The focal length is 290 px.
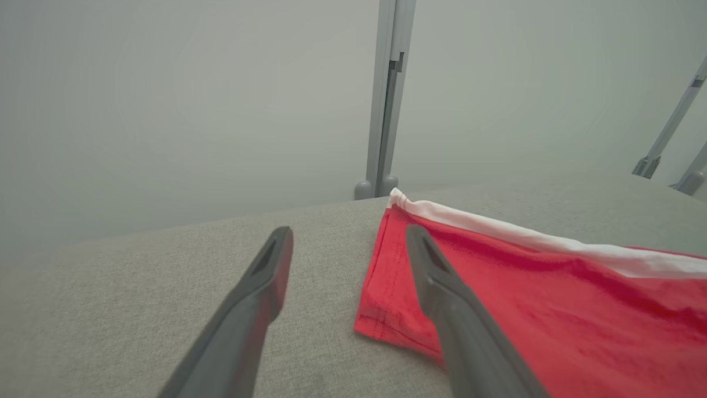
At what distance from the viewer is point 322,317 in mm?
199

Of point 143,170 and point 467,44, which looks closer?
point 143,170

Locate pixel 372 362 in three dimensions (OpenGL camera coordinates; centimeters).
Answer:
(1.2, -10.2, -17.1)

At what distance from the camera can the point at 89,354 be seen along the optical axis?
169 mm

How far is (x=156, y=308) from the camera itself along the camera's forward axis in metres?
0.202

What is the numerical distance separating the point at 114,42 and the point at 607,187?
2.560 feet

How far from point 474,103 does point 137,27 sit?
24.89 inches

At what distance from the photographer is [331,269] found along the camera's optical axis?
242 mm

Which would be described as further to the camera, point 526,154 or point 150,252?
point 526,154

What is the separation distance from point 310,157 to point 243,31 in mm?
240

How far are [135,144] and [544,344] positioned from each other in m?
0.601

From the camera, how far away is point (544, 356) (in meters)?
0.157

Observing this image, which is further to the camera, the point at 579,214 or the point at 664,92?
the point at 664,92

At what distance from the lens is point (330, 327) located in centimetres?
19.2

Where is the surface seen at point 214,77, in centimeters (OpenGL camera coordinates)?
(-22.4, 19.7, -46.9)

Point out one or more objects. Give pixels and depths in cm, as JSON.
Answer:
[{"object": "garment", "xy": [565, 316], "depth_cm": 18.2}]

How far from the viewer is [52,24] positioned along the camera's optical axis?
0.371 meters

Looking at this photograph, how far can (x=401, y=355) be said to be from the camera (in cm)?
17.6
